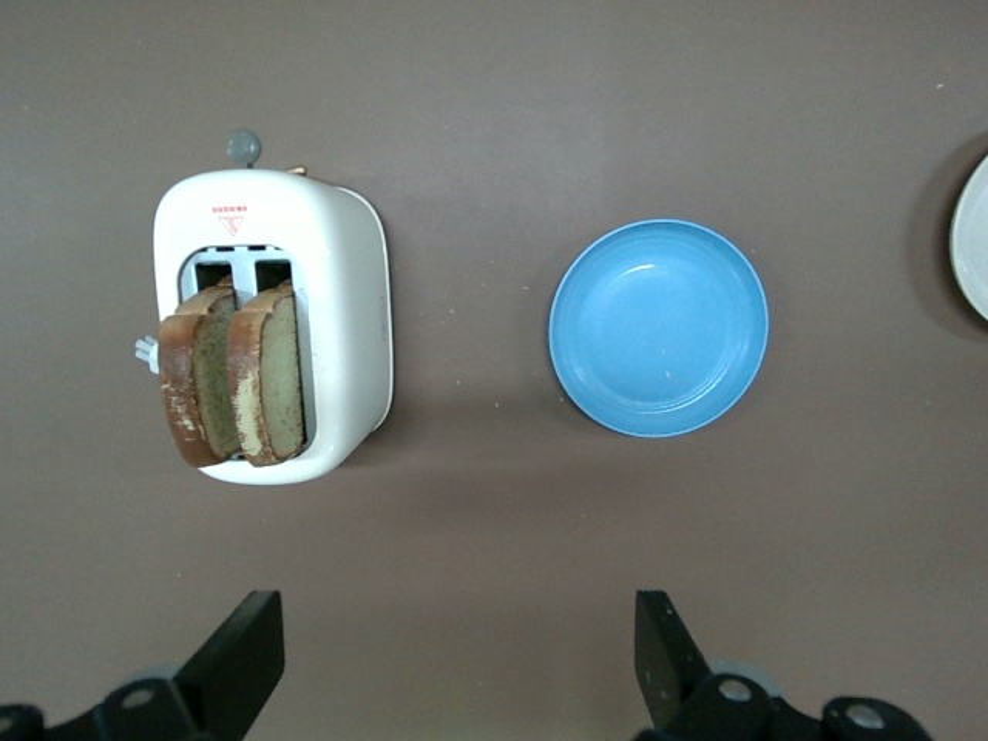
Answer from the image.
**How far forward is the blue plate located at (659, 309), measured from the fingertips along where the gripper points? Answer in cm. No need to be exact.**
approximately 40 centimeters

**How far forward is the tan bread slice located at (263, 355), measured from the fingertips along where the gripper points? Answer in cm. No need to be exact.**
approximately 19 centimeters

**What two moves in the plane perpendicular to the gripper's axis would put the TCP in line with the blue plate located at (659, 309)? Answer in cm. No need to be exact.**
16 centimeters right, then 9 centimeters up

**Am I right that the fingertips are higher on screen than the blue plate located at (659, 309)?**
no

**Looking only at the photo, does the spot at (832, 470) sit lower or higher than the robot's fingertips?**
higher

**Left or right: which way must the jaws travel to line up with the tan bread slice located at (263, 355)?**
left

